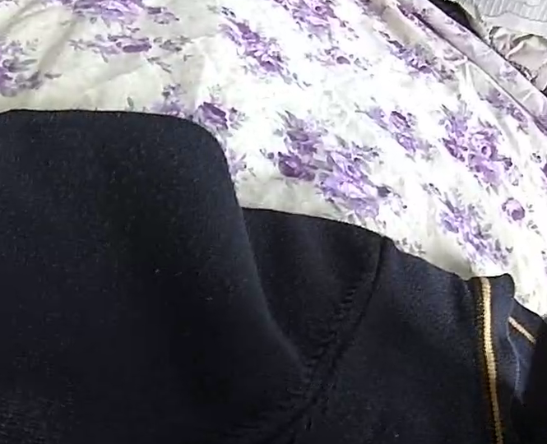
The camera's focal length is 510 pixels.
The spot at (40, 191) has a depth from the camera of 14 cm.
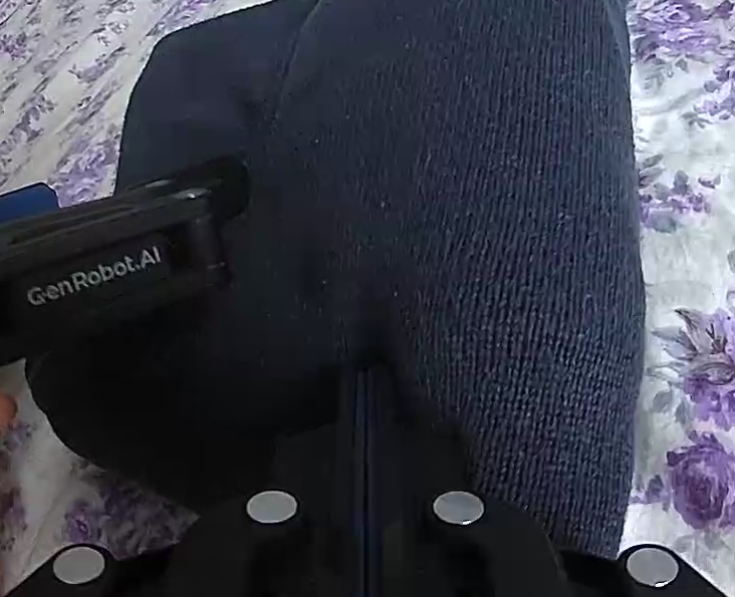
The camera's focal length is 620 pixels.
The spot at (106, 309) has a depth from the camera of 11 cm.
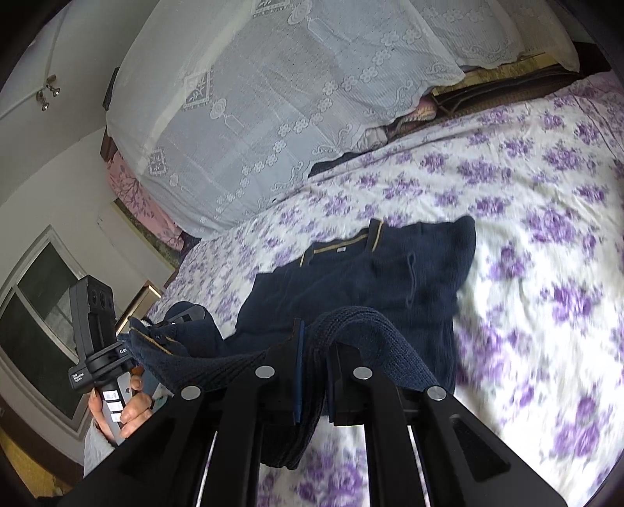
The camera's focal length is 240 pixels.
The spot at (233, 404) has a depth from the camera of 6 cm.
